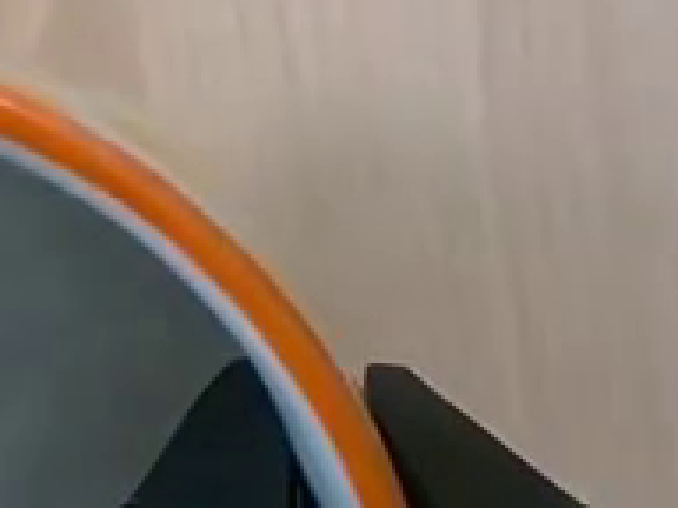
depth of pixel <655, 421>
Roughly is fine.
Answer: approximately 20 centimeters
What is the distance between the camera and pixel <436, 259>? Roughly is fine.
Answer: approximately 20 centimeters
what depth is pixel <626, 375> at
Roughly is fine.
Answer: approximately 20 centimeters
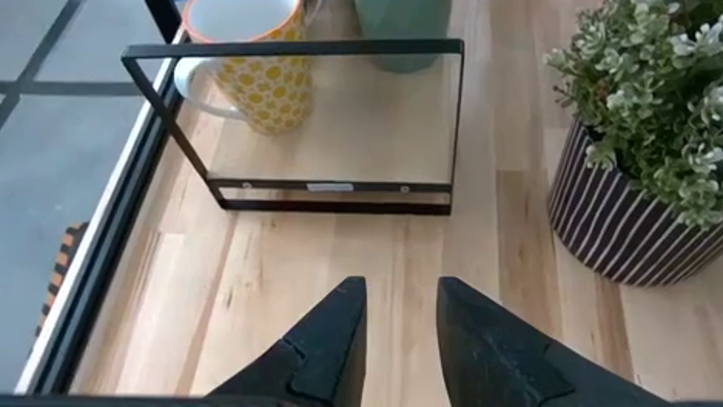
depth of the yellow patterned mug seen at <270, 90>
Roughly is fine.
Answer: approximately 38 centimeters
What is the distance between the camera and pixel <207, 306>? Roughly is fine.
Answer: approximately 40 centimeters
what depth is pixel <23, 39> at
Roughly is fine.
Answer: approximately 214 centimeters
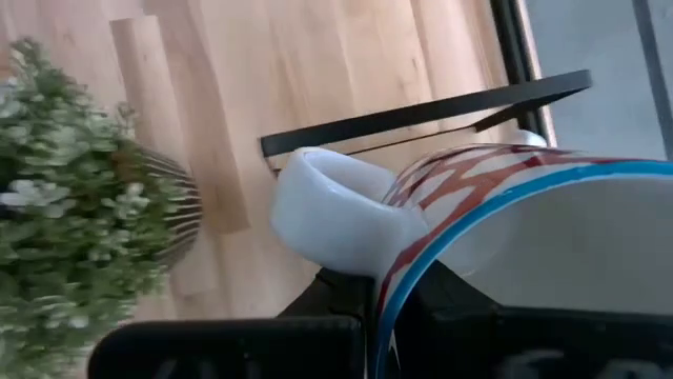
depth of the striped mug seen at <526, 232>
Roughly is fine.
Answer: approximately 12 centimeters
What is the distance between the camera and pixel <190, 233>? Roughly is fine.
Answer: approximately 31 centimeters
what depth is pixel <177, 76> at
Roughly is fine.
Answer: approximately 34 centimeters
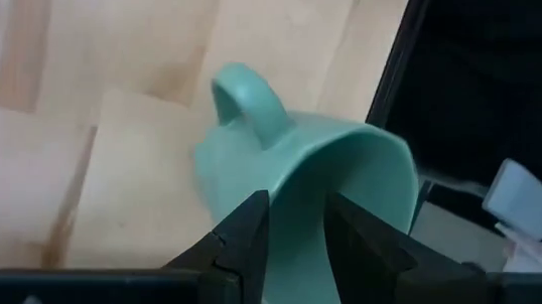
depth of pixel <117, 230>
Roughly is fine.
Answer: approximately 19 centimeters
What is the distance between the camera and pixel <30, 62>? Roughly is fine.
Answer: approximately 15 centimeters
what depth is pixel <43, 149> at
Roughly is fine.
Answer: approximately 16 centimeters
